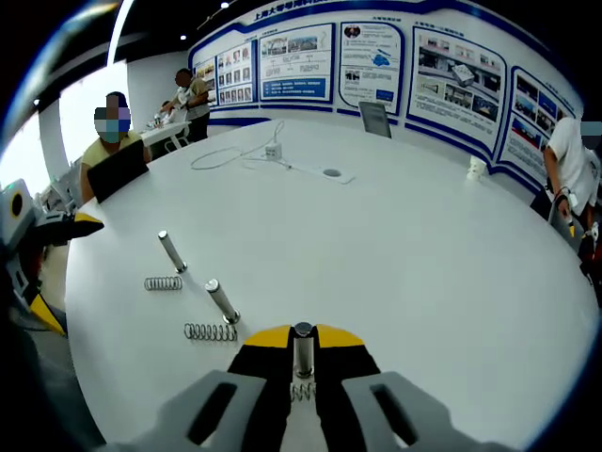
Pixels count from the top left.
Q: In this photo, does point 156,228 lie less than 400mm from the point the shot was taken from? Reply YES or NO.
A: YES.
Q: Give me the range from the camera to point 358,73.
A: 1495mm.
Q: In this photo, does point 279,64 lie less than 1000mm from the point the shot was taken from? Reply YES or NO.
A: NO.
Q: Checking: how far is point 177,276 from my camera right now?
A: 203mm.
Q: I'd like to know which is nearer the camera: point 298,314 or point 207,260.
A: Point 298,314.
